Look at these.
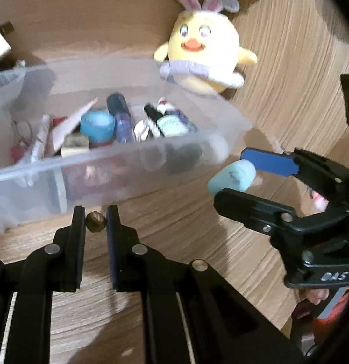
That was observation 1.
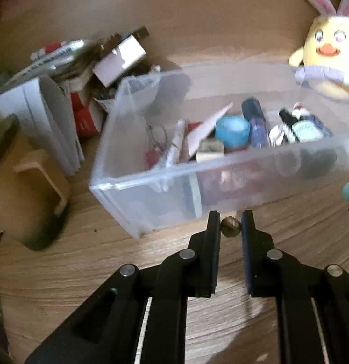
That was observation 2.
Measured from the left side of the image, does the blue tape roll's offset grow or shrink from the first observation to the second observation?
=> Grow.
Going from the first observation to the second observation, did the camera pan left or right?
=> Left.
